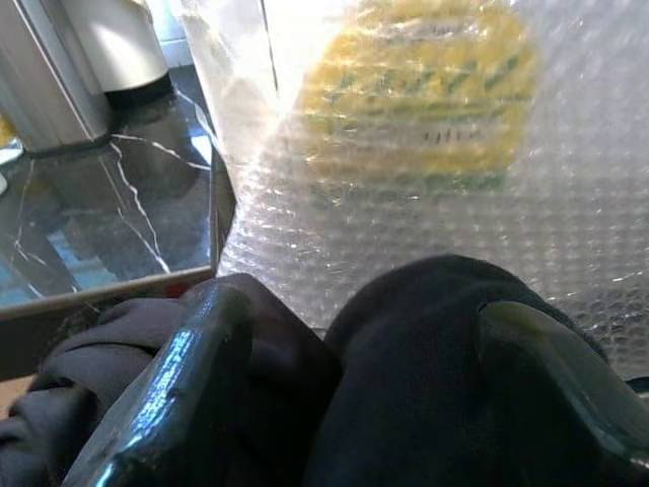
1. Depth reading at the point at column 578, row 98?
13.0cm
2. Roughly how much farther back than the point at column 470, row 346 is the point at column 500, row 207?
5.6cm
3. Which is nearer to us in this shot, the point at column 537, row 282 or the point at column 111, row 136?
the point at column 537, row 282
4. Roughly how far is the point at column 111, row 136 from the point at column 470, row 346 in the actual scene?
62.7cm
